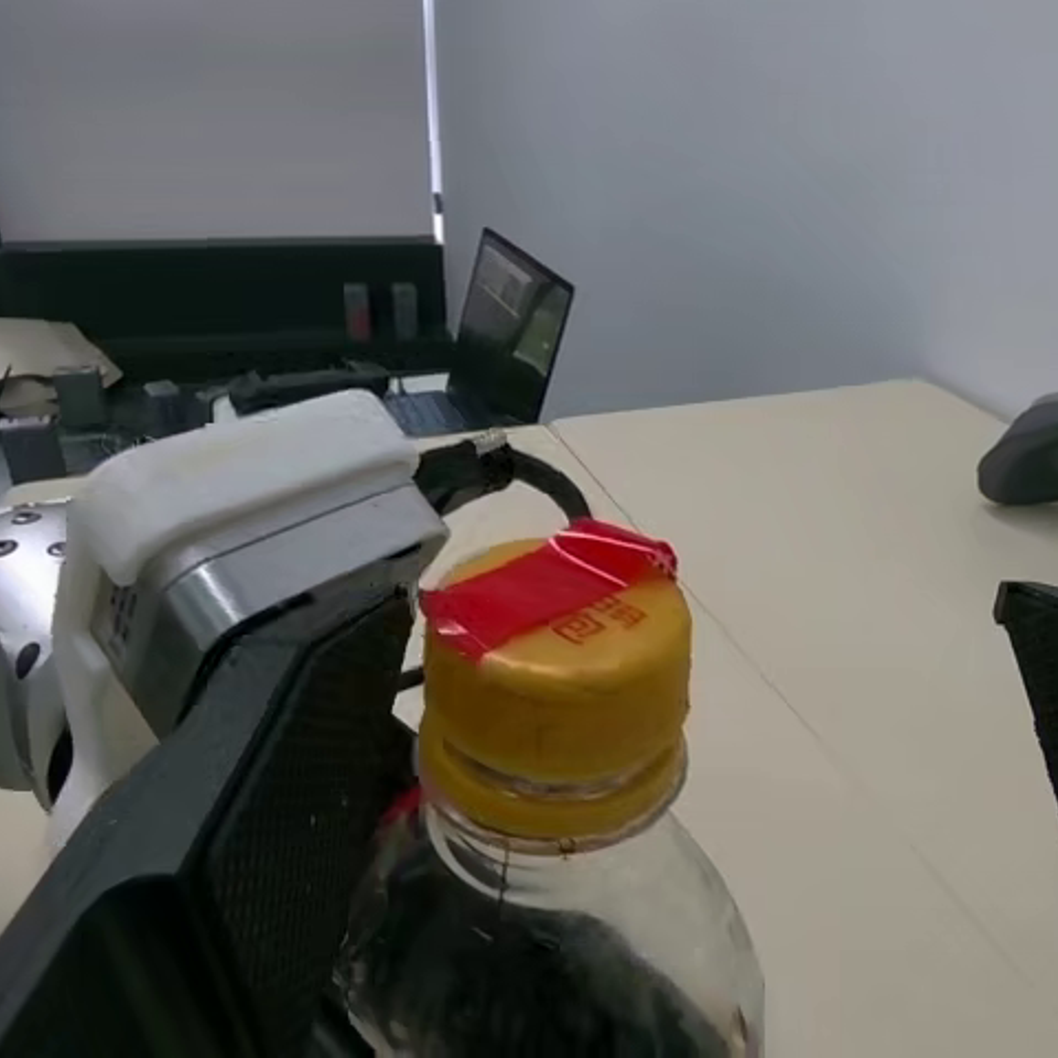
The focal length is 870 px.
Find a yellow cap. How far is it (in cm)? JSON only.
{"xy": [549, 737], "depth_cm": 8.4}
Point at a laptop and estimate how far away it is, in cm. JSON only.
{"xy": [521, 298], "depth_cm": 89.4}
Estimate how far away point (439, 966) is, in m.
0.103
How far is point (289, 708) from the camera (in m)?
0.069
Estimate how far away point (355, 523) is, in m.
0.121
